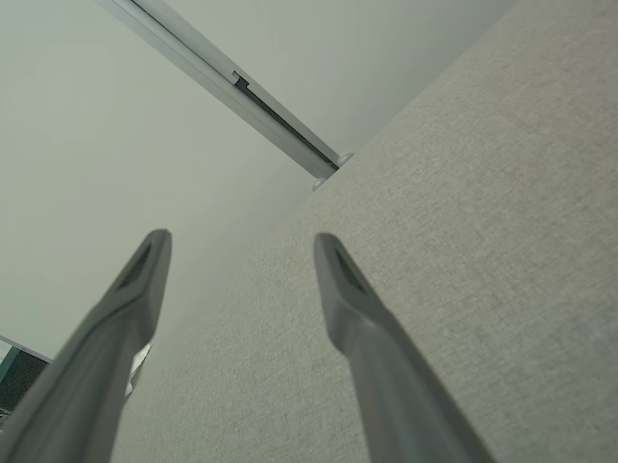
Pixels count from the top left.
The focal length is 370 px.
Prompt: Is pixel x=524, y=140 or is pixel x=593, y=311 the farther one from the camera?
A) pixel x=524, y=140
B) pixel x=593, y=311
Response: A) pixel x=524, y=140

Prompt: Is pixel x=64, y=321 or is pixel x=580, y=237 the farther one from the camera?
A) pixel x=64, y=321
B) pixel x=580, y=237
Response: A) pixel x=64, y=321

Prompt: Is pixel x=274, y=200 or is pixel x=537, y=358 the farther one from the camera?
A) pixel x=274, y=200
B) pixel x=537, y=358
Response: A) pixel x=274, y=200

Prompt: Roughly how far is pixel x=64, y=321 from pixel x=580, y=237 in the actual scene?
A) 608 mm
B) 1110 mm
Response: B) 1110 mm

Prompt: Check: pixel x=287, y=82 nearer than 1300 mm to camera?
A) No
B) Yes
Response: B) Yes

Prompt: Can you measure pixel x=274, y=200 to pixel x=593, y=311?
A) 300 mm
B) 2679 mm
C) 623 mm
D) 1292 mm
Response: C) 623 mm

